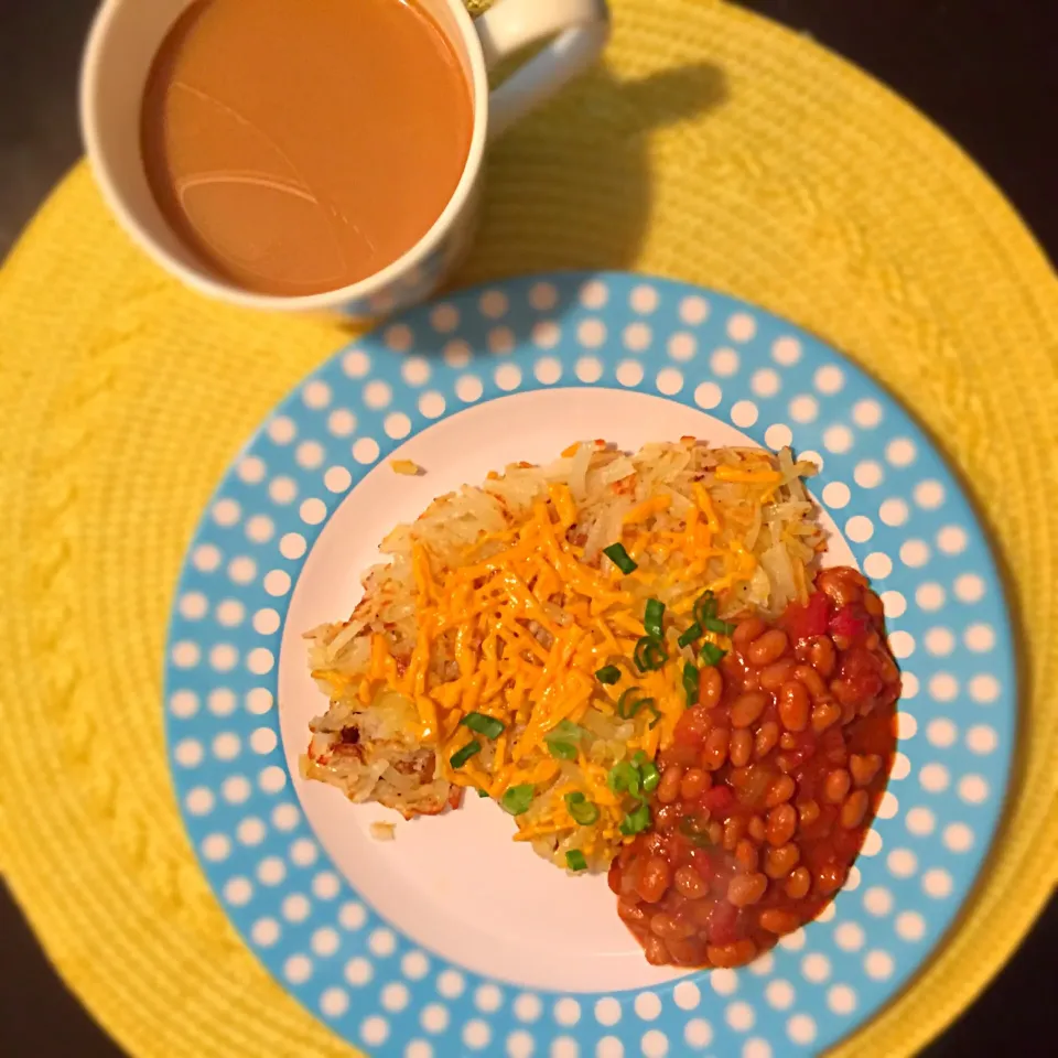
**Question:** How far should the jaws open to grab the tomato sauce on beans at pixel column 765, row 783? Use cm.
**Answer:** 5.5 cm

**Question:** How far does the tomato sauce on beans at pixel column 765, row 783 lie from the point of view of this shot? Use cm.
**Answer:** 37.9 cm

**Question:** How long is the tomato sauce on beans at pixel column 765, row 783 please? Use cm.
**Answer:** 11.0 cm

